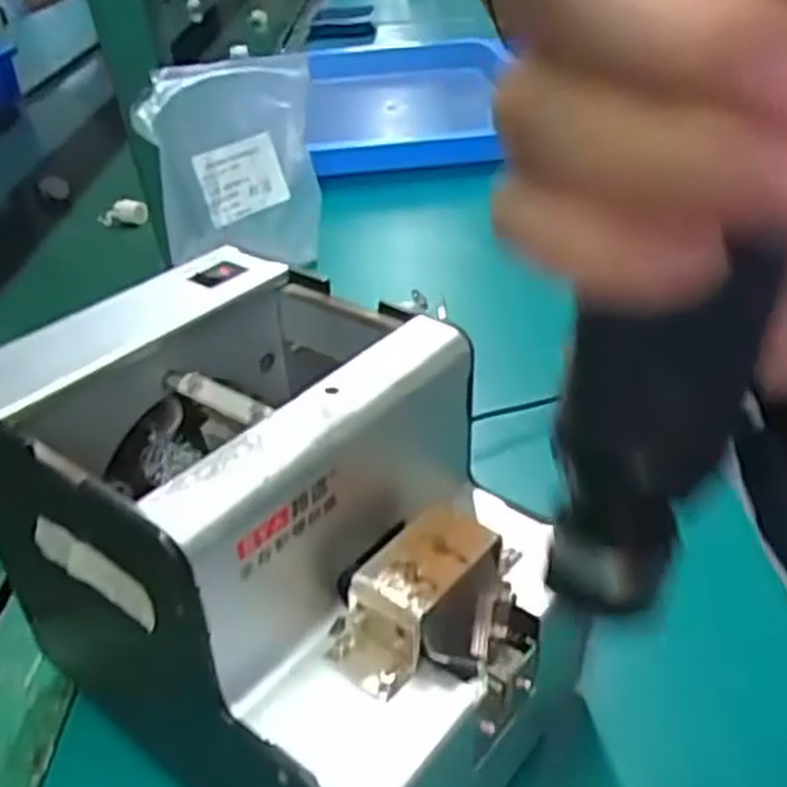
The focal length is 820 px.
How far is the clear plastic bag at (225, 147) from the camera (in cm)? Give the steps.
Endpoints: (289, 54), (290, 265)
Actual size: about 15.9 cm
Size in pixels = sqrt((290 - 289)^2 + (265 - 54)^2) = 211 px
Distance from the camera = focal length * actual size / size in pixels = 820 * 15.9 / 211 = 61.8 cm
